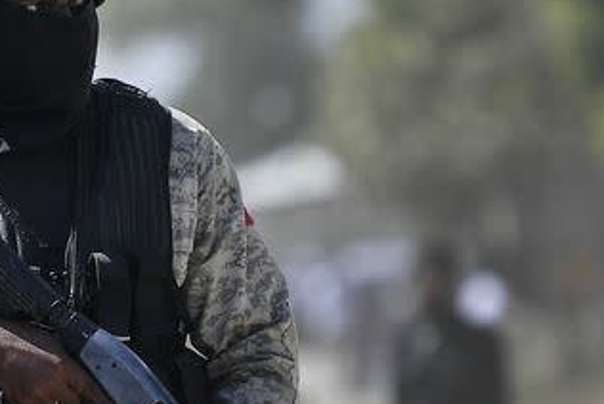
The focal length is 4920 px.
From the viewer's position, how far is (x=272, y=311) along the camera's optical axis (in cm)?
847

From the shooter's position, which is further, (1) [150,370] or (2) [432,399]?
(2) [432,399]

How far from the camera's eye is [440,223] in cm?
7794

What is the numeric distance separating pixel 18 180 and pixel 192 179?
326 millimetres

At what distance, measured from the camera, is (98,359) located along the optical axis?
25.6 ft

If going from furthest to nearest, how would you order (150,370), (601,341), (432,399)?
1. (601,341)
2. (432,399)
3. (150,370)

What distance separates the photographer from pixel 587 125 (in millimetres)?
67451

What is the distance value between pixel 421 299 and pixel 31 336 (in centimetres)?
1264

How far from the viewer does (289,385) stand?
841 cm

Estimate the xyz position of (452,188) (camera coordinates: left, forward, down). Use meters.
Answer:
(-2.29, 75.20, -0.20)

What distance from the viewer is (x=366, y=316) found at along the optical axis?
7705 cm

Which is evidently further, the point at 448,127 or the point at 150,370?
the point at 448,127

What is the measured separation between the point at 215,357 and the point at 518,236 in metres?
66.3

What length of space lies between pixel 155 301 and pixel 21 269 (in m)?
0.41

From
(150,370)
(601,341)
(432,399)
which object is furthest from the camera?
(601,341)

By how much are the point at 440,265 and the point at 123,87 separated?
38.5 ft

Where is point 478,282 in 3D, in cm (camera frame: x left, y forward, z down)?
(-74, 2064, 34)

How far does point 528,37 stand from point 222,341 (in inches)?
2503

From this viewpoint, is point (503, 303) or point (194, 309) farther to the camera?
point (503, 303)

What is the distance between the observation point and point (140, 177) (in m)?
8.17

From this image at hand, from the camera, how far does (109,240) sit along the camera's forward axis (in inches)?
317

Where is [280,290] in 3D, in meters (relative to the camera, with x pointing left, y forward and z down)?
(0.04, 8.51, 0.15)

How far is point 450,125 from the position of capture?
7334 centimetres
